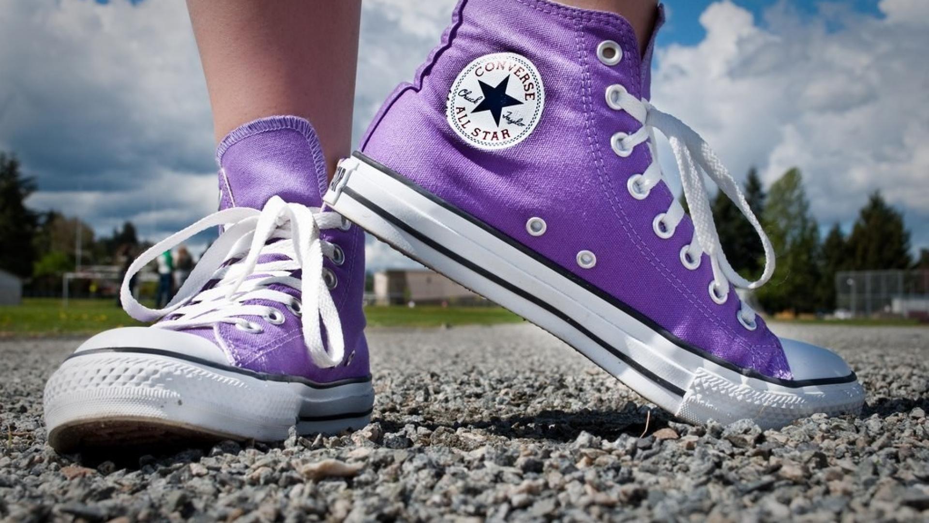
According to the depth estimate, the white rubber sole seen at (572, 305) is 0.495 m from the camera.
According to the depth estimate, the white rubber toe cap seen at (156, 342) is 0.446 m from the camera.
